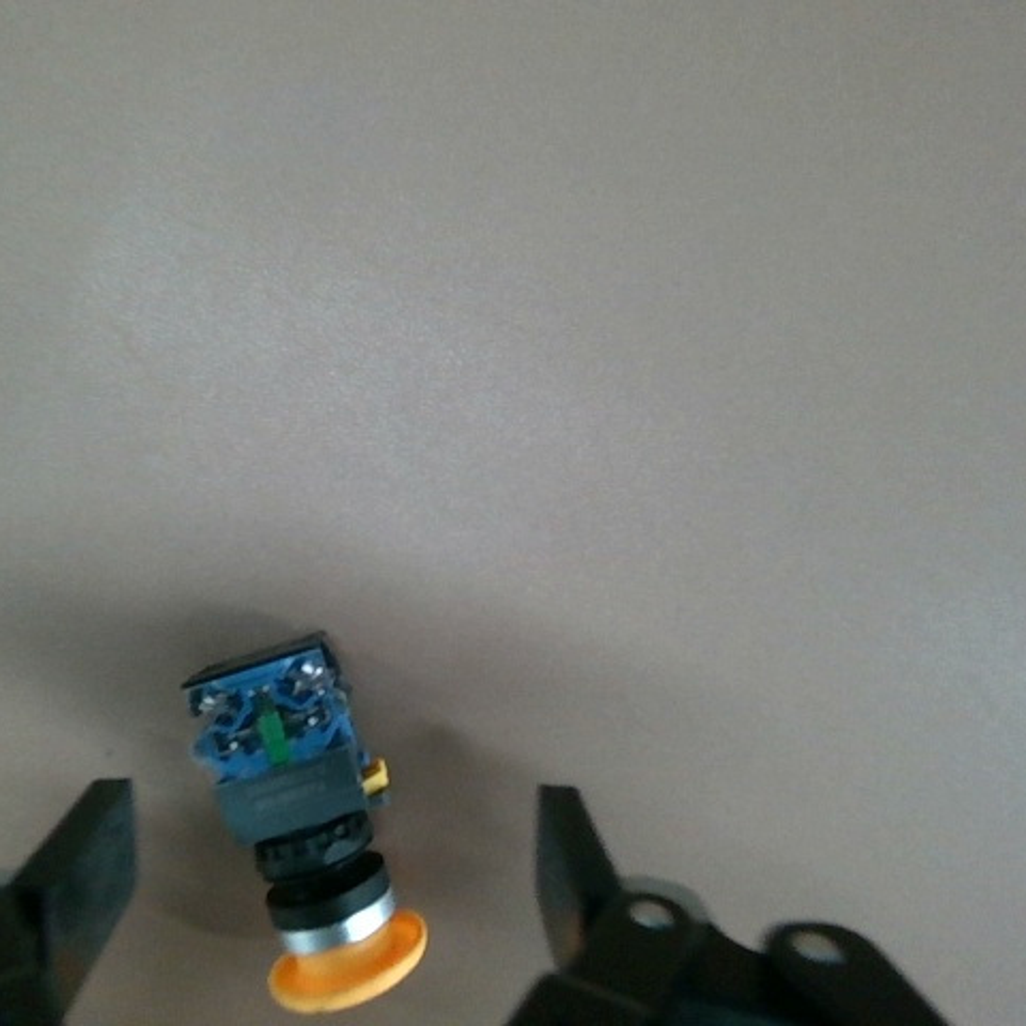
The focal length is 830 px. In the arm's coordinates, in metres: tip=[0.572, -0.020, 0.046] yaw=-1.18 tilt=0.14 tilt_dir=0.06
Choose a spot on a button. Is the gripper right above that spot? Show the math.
Button: at (287, 824)
Where the gripper would land: (343, 780)
Error right in the picture ≈ -0.013 m
Error up in the picture ≈ -0.010 m
Picture right, in the arm's axes = (cos(yaw), sin(yaw)) = (cos(-1.18), sin(-1.18)) = (0.381, -0.925)
Picture up, in the arm's axes = (-sin(yaw), cos(yaw)) = (0.925, 0.381)
Move = error right × picture right + error up × picture up = -0.013 × (0.381, -0.925) + (-0.010) × (0.925, 0.381) = (-0.014, 0.008) m
New position = tip + move = (0.572, -0.020) + (-0.014, 0.008) = (0.558, -0.012) m
Distance to move = √((-0.014)² + 0.008²) = 0.016 m
Lined up (within 0.02 m)? 0.016 < 0.02, so yes
